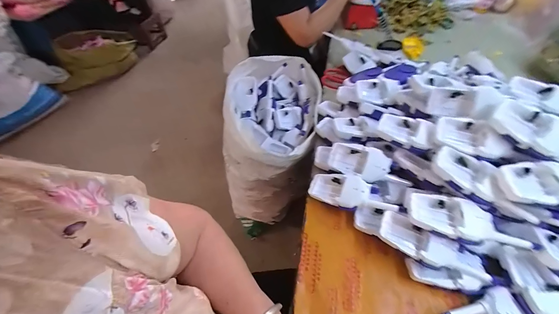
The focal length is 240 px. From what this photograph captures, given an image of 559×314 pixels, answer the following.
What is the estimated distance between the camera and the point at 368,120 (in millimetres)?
538

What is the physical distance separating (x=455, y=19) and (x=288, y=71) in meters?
0.797

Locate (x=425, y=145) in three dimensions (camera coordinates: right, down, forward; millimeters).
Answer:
(257, -20, 425)

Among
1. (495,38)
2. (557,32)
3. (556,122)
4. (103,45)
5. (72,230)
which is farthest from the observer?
(103,45)

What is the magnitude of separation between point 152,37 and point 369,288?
8.202 feet

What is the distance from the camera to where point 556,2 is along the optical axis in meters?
0.888

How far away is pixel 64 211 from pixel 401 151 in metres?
0.479

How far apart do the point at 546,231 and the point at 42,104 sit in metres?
2.240

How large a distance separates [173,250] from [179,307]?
5.2 cm

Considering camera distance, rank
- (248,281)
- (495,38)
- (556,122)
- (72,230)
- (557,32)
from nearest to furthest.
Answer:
(72,230) < (248,281) < (556,122) < (557,32) < (495,38)

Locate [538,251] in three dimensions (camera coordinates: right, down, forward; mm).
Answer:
(363, 133, 339)

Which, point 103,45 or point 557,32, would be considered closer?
point 557,32

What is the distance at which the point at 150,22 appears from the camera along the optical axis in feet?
6.809

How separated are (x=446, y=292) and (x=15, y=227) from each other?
50.0 centimetres

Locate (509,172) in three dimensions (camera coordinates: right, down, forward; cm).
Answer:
(33.3, 2.2, 35.0)

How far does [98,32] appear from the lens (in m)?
1.718

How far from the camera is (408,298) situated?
1.212 ft

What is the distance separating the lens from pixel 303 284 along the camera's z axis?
0.382 meters

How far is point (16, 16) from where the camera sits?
5.091 ft

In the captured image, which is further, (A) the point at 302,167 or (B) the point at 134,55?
(B) the point at 134,55

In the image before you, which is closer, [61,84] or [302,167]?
[302,167]

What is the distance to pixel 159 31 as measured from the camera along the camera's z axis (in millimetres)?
2168

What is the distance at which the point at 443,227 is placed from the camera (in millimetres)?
353
